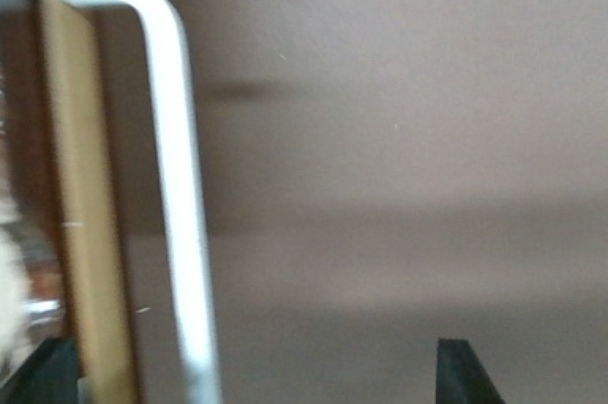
<question>remaining TCP advance to the handle bar near 179,210, in metres?</question>
<answer>0.020 meters</answer>
<question>Move the end effector until it points at the handle bar near 179,210 — how far in each direction, sideways and vertical, in metres?</question>
<answer>left 0.024 meters, up 0.034 meters</answer>
